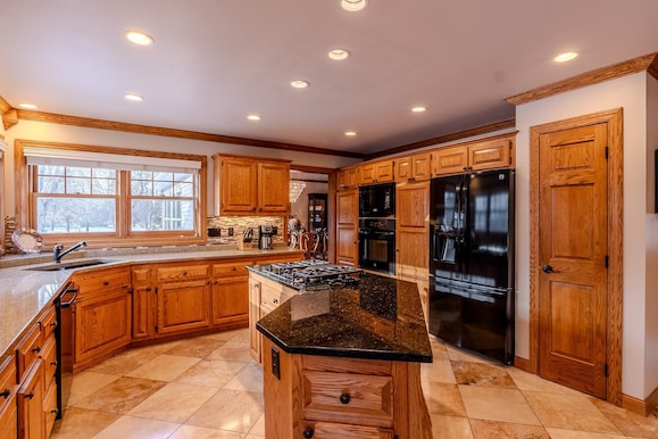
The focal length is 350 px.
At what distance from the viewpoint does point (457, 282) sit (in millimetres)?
3385

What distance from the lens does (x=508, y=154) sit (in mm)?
3067

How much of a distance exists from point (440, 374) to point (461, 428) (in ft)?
2.41

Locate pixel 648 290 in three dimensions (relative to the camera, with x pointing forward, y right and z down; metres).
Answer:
(2.37, 2.19, 0.49)

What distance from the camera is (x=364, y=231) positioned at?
4.62m

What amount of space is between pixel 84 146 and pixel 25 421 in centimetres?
315

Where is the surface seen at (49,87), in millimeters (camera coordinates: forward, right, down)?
(2854, -2258, -1070)

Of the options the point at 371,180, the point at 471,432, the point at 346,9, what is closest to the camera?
the point at 346,9

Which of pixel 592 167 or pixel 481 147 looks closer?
pixel 592 167

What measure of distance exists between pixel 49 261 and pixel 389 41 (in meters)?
3.64

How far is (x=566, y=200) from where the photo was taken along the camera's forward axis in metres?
2.69

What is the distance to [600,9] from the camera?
1.74 m

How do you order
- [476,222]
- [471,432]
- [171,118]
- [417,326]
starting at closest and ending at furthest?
[417,326] → [471,432] → [476,222] → [171,118]

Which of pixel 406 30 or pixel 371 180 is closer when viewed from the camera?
pixel 406 30

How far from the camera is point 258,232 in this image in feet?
15.9

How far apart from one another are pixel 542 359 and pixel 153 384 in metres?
3.16

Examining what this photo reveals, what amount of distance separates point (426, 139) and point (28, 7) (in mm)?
4020

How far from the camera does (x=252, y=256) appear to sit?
4.19m

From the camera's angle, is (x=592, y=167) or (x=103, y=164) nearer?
(x=592, y=167)

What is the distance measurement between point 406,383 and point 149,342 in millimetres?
3365

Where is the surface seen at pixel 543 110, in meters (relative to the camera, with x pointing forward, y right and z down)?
(2.84, 1.77, -0.89)

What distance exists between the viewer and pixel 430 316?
148 inches

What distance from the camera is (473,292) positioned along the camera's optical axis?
3.25 m
